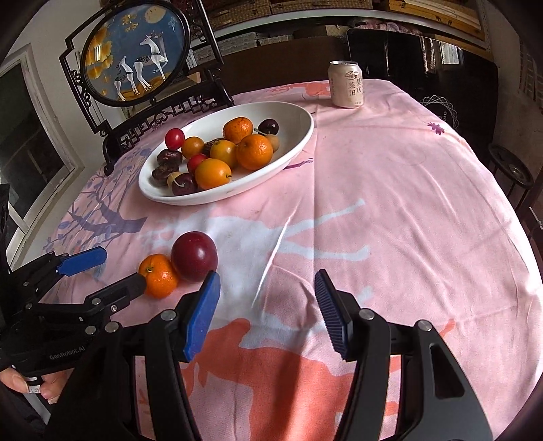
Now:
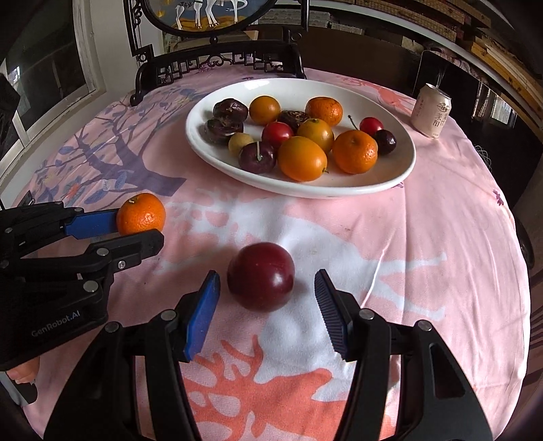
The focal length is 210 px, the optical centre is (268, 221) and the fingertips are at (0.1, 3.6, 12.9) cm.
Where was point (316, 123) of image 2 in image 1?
[218, 144]
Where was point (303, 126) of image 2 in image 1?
[211, 150]
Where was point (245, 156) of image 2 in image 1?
[174, 187]
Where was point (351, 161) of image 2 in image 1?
[248, 160]
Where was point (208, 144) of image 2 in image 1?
[156, 187]
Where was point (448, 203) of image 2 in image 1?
[367, 156]
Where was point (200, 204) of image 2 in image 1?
[157, 230]
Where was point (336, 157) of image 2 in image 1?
[240, 162]
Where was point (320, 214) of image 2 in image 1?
[235, 208]
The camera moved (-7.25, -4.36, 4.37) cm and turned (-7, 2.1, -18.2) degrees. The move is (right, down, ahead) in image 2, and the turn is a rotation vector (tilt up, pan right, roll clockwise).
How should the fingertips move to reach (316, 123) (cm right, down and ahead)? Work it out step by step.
Same point in image 1: (218, 144)
Lens distortion: too large to triangulate
Estimated depth ~ 16.7 cm
Right of the camera ~ 4.2 cm
Down from the camera ~ -8.7 cm
Offset = (right, down, depth) - fingertips = (4.2, -8.7, 16.7) - (0.1, 3.6, 12.9) = (4.1, -12.3, 3.8) cm
Between the fingers? no
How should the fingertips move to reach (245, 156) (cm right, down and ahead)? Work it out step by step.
Same point in image 1: (174, 187)
Lens distortion: too large to triangulate
Estimated depth ~ 15.9 cm
Right of the camera ~ -1.8 cm
Down from the camera ~ -5.2 cm
Offset = (right, down, depth) - fingertips = (-1.8, -5.2, 15.9) - (0.1, 3.6, 12.9) = (-1.9, -8.8, 3.0) cm
Between the fingers? no
